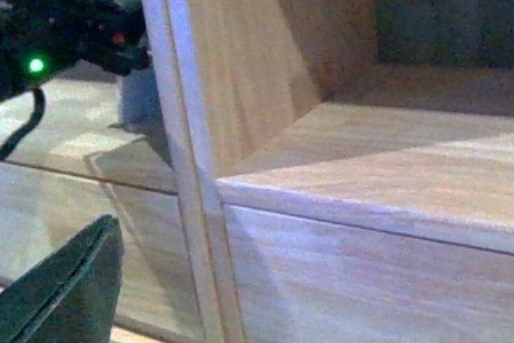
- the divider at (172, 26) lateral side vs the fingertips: Left
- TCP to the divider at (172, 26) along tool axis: 0.313 m
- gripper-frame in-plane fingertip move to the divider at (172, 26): Left by 0.110 m and down by 0.101 m
